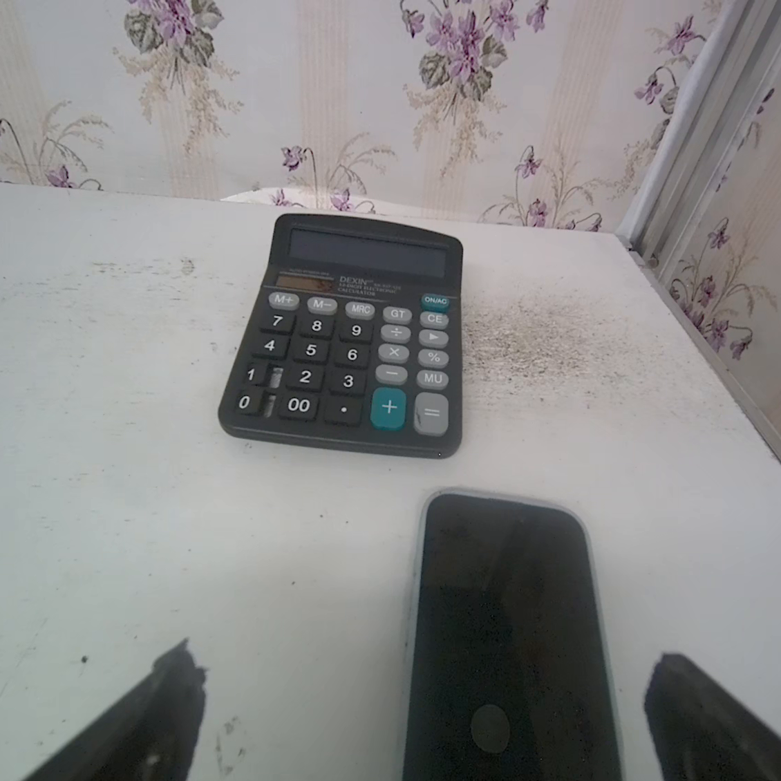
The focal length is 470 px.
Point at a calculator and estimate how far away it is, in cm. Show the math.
Position in the image: (345, 375)
Endpoints: (247, 323), (460, 344)
Size in pixels = √((460 − 247)² + (344 − 323)²) = 214 px
Actual size ≈ 11.9 cm
Depth = focal length × actual size ÷ size in pixels = 470 × 11.9 ÷ 214 = 26.1 cm
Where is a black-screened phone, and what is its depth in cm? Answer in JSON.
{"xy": [511, 758], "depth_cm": 14.9}
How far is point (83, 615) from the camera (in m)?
0.17
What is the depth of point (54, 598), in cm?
17.1
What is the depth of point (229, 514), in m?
0.20
